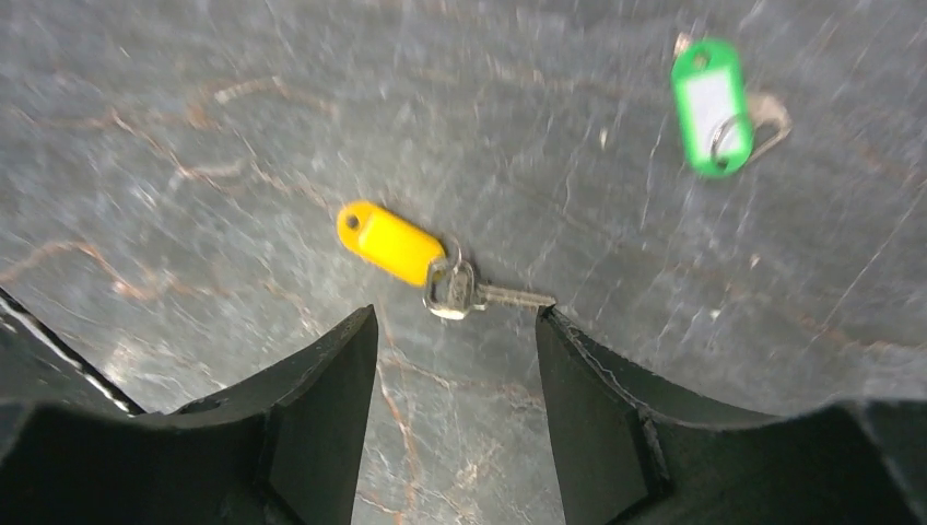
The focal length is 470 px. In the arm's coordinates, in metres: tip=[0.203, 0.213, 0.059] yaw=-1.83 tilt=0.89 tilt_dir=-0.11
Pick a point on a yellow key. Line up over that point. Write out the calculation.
Yellow key: at (377, 235)
Where the gripper would land: (478, 303)
Gap right in the image ≈ -0.040 m
Gap up in the image ≈ 0.028 m
Image right, in the arm's axes = (cos(yaw), sin(yaw)) = (cos(-1.83), sin(-1.83)) = (-0.256, -0.967)
Image up, in the arm's axes = (-sin(yaw), cos(yaw)) = (0.967, -0.256)
Move = gap right × image right + gap up × image up = -0.040 × (-0.256, -0.967) + 0.028 × (0.967, -0.256) = (0.037, 0.032) m
New position = tip + move = (0.203, 0.213) + (0.037, 0.032) = (0.240, 0.245) m
Length of the move = √(0.037² + 0.032²) = 0.049 m
Already lined up (within 0.02 m)? 0.049 ≥ 0.02, so no
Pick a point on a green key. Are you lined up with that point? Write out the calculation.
Green key: at (706, 77)
Where the gripper would land: (478, 303)
Gap right in the image ≈ 0.086 m
Gap up in the image ≈ 0.084 m
Image right, in the arm's axes = (cos(yaw), sin(yaw)) = (cos(-1.83), sin(-1.83)) = (-0.256, -0.967)
Image up, in the arm's axes = (-sin(yaw), cos(yaw)) = (0.967, -0.256)
Move = gap right × image right + gap up × image up = 0.086 × (-0.256, -0.967) + 0.084 × (0.967, -0.256) = (0.059, -0.105) m
New position = tip + move = (0.203, 0.213) + (0.059, -0.105) = (0.262, 0.108) m
Length of the move = √(0.059² + (-0.105)²) = 0.120 m
Lined up (within 0.02 m)? 0.120 ≥ 0.02, so no
